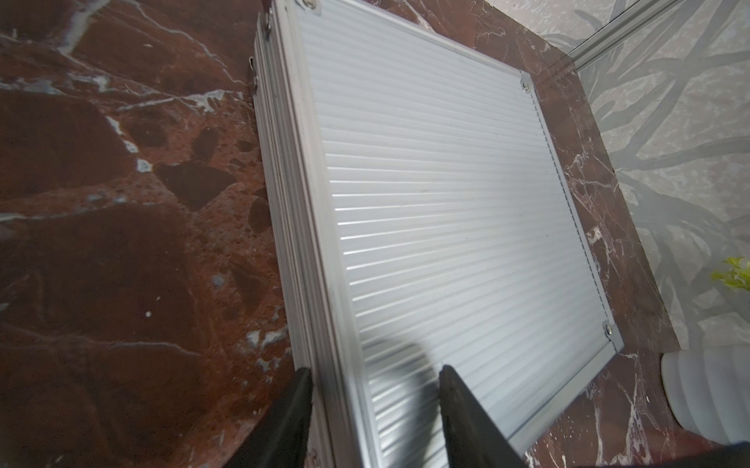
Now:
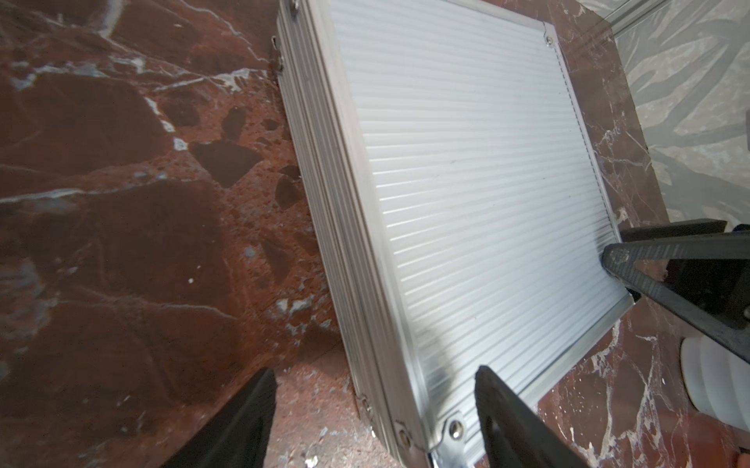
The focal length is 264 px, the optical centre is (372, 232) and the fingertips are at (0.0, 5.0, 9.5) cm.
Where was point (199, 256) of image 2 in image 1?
[158, 286]
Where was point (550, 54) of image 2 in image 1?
[526, 99]
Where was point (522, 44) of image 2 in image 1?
[499, 86]
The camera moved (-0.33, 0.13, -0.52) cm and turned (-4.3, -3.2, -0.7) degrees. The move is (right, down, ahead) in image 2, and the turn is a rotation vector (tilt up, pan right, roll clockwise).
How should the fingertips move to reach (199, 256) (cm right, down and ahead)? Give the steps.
Match in image 1: (158, 286)
Lens distortion: small
Without the rotation = (158, 286) rotated by (4.3, 3.2, 0.7) degrees = (183, 261)
Shift in x = 183 - 199 = -16 px
Pixels from centre = 183 - 372 = -189 px
Depth = (focal length * move right - pixels from centre * move ahead) / shift = (264 * (-0.33) - (-189) * (-0.52)) / (-16) = (-87.12 - 98.28) / (-16) = -185.4 / (-16) = 11.6 cm
Right of the camera = (x - centre x) * depth / focal length = (199 - 372) * 11.6 / 264 = -7.6 cm
Down from the camera = (y - centre y) * depth / focal length = (256 - 232) * 11.6 / 264 = 1.1 cm
From the fingertips = (right, down, depth) - fingertips = (-7.6, 1.1, 11.6) - (0.0, 5.0, 9.5) = (-7.6, -3.9, 2.1) cm
Would the fingertips close on that exact spot? no
